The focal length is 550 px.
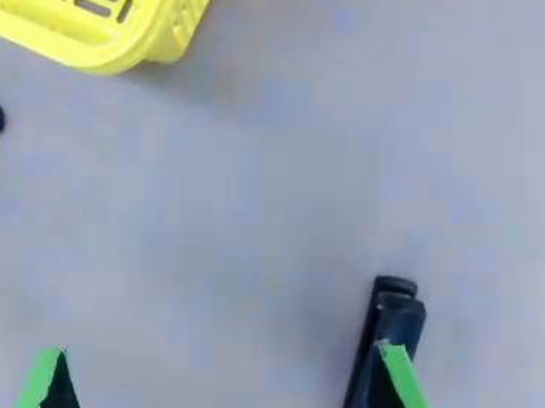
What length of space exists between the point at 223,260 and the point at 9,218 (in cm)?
16.9

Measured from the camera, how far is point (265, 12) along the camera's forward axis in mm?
348

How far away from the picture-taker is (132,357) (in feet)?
1.242

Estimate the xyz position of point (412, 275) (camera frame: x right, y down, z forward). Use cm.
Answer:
(9.3, 4.7, 35.0)

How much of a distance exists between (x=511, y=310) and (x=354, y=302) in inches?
4.33

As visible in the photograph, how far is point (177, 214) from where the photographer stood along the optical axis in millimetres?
365

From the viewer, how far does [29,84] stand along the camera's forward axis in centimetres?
37.0

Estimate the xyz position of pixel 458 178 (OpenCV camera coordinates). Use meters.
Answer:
(0.121, -0.016, 0.341)

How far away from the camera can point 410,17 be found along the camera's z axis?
1.101 feet

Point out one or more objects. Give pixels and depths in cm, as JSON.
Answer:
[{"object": "stapler", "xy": [381, 320], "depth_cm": 32.4}]

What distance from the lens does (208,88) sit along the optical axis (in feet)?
1.170

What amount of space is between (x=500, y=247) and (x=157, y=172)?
0.236 m

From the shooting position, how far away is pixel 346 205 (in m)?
0.350

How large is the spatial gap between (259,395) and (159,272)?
0.111 m

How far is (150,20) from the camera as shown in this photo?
0.709ft
